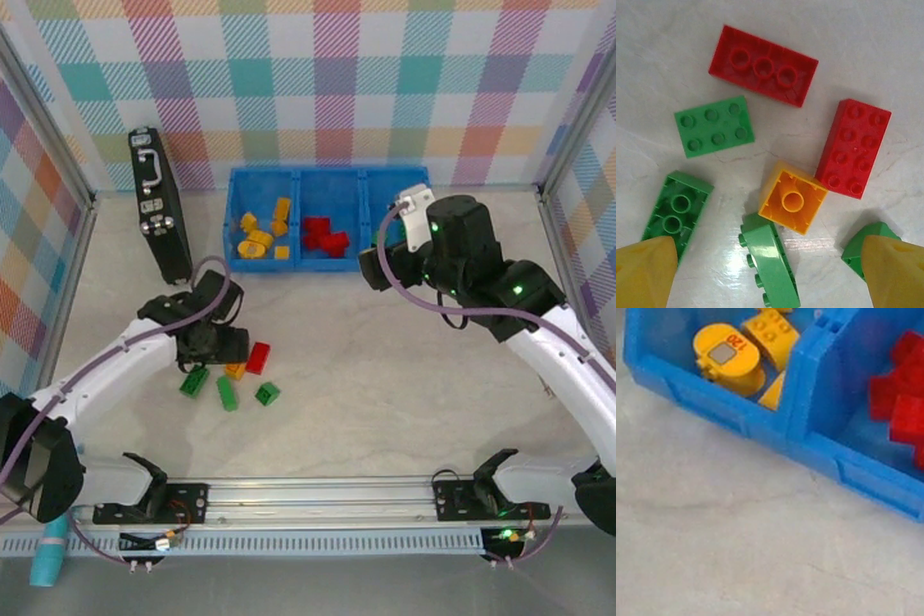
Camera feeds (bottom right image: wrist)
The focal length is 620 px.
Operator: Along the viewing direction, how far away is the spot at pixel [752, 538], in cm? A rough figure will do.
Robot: Close to 48cm.
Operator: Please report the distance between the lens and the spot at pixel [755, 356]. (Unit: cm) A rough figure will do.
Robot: The spot at pixel [755, 356] sits about 52cm away.
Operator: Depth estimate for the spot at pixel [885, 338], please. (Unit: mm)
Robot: Roughly 506mm.
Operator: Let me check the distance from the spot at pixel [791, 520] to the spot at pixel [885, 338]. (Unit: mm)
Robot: approx 169mm
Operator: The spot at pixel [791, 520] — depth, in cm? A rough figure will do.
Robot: 48cm or so.
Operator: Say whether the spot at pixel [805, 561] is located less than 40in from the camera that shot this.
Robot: Yes
